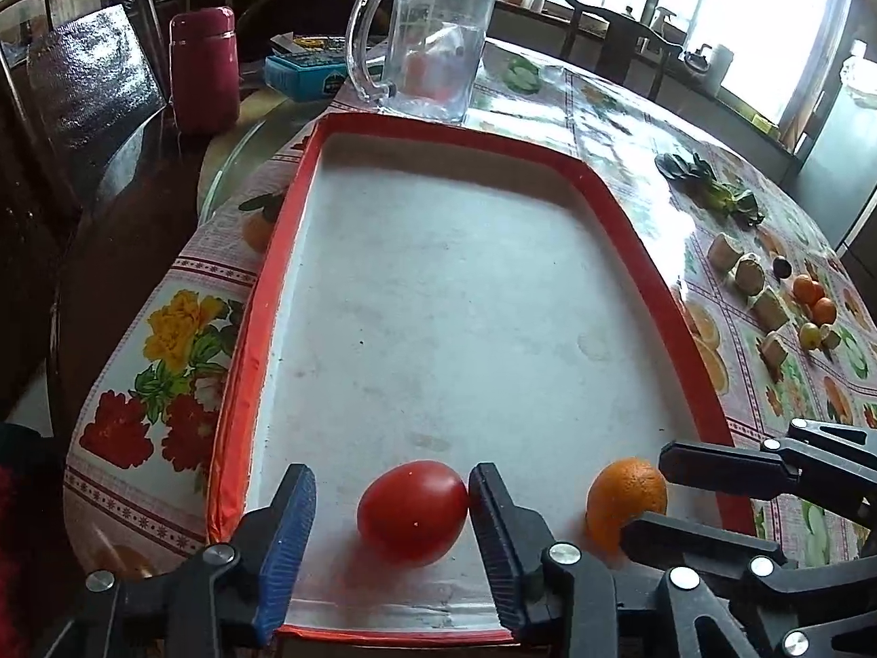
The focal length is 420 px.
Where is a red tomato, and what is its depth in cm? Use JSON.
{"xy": [413, 510], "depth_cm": 11.1}
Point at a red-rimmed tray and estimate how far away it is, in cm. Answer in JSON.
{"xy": [458, 299], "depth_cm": 20.4}
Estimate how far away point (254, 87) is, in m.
0.431
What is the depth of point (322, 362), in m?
0.171
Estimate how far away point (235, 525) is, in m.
0.112
